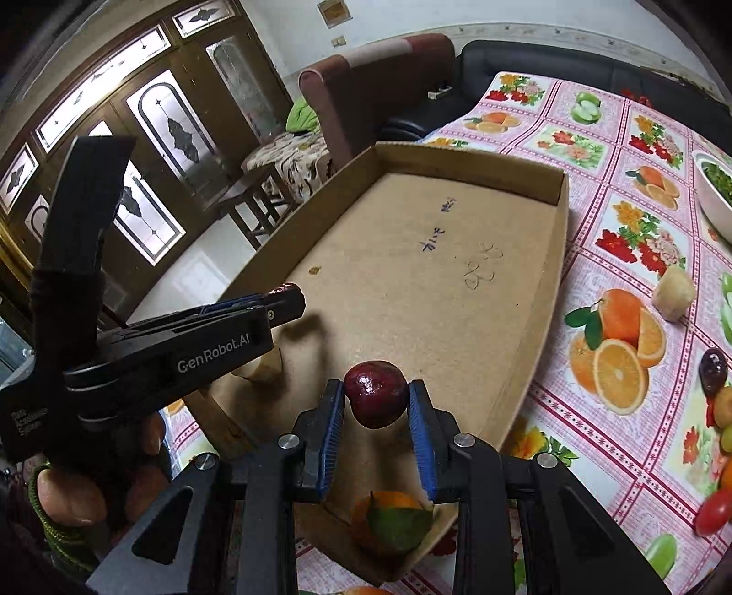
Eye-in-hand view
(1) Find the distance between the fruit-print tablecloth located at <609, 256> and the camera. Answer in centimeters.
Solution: Approx. 16.0 centimeters.
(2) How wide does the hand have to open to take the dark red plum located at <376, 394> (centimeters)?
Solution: Approx. 2.6 centimeters.
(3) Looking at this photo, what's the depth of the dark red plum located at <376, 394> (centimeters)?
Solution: Approx. 11.1 centimeters.
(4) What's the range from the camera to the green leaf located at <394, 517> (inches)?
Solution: Approx. 3.4 inches.
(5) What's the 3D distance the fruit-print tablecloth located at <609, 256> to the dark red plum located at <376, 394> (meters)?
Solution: Approx. 0.205 meters.
